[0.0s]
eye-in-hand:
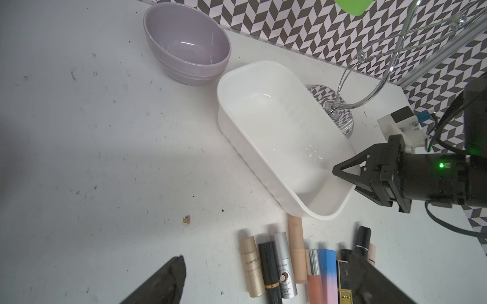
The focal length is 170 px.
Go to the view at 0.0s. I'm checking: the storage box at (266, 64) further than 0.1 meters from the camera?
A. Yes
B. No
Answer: A. Yes
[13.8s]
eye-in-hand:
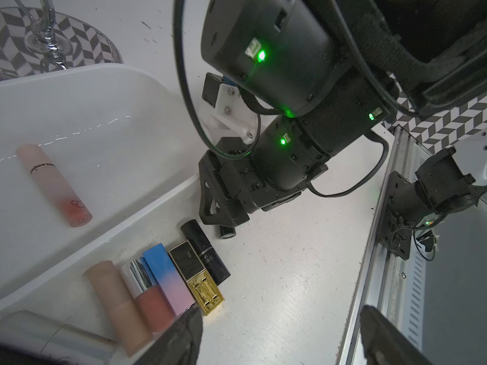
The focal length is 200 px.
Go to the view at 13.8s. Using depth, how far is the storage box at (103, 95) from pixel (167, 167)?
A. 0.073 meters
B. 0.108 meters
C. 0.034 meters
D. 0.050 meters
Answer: B. 0.108 meters
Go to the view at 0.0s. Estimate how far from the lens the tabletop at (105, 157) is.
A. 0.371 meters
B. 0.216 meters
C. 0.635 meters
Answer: B. 0.216 meters
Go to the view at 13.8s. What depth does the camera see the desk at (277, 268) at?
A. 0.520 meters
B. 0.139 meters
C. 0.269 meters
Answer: C. 0.269 meters
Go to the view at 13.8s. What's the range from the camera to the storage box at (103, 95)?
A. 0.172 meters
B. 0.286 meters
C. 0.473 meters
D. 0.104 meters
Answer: B. 0.286 meters
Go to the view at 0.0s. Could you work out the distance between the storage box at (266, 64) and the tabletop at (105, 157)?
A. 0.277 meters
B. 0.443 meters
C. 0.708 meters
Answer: A. 0.277 meters
